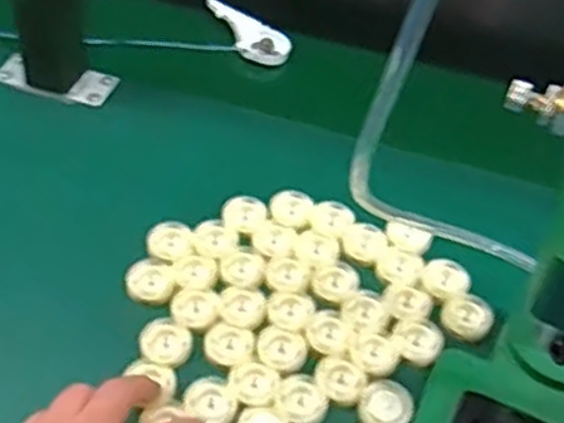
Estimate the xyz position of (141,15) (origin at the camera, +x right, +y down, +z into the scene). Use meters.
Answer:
(-0.132, -0.183, 0.764)

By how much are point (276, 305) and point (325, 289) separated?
3.9 cm

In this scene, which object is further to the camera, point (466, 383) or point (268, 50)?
point (268, 50)

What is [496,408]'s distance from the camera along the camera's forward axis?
47.6 centimetres

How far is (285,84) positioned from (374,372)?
1.067 ft

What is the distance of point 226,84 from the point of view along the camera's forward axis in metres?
0.757

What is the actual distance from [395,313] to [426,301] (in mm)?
27

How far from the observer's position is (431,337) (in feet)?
1.818

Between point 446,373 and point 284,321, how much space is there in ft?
0.370

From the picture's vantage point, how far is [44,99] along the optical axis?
2.291ft

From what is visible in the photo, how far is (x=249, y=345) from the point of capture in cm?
54.0

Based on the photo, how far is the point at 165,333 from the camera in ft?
1.761

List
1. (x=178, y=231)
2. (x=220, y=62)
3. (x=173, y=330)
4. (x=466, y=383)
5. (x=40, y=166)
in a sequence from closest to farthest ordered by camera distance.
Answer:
(x=466, y=383)
(x=173, y=330)
(x=178, y=231)
(x=40, y=166)
(x=220, y=62)

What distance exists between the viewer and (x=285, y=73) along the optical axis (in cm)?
77.7

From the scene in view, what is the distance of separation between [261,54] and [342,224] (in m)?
0.232

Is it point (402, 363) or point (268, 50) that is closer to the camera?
point (402, 363)

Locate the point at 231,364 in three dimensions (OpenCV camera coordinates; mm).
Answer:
(-32, 97, 530)

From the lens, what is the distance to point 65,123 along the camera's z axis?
0.700 m

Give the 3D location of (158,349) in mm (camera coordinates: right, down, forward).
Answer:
(-78, 88, 530)

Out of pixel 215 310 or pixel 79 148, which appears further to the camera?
pixel 79 148

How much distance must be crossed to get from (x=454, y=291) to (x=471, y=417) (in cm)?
12.4

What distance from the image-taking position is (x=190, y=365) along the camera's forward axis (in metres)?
0.528

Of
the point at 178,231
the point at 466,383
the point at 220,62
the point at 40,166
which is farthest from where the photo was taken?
the point at 220,62
